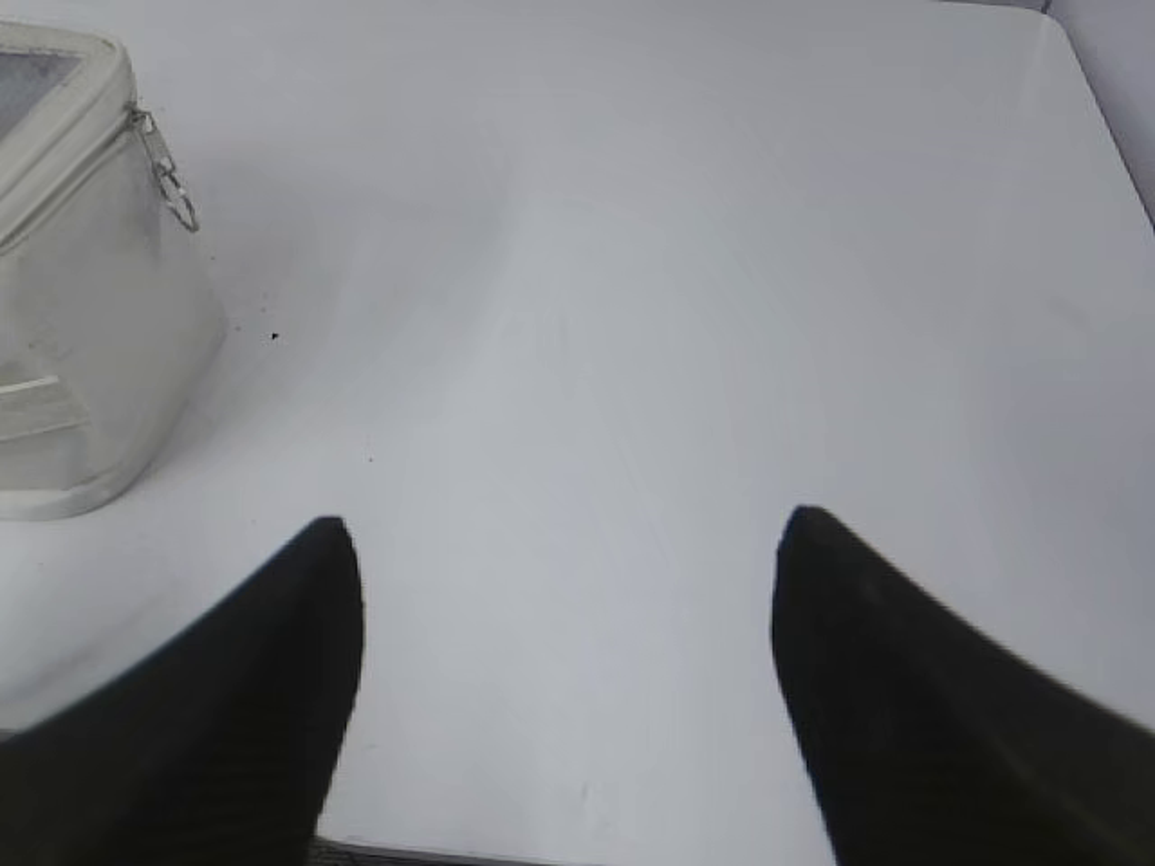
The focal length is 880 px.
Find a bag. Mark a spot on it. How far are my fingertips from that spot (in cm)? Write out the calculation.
Where the fingertips would meet: pixel (573, 585), depth ≈ 12.1 cm
Bag: pixel (82, 307), depth ≈ 32.5 cm
Ahead = object depth − fingertip depth = 32.5 − 12.1 = 20.4 cm
Right of the fingertips ≈ -18.0 cm
Down from the fingertips ≈ -5.9 cm
Total distance = √(ahead² + right² + down²) = √(20.4² + (-18.0)² + (-5.9)²) = 27.8 cm
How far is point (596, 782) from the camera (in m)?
0.325
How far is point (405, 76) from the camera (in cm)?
57.3
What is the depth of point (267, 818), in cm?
8.7
